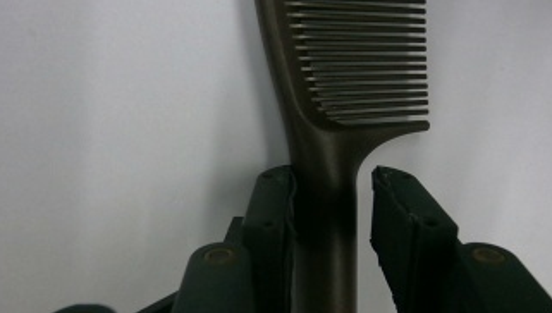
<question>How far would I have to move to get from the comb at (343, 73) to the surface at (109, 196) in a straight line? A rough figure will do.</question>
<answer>about 7 cm</answer>
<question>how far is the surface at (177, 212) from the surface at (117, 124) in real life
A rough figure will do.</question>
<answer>about 3 cm</answer>
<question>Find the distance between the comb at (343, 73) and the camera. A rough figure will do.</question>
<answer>about 9 cm</answer>
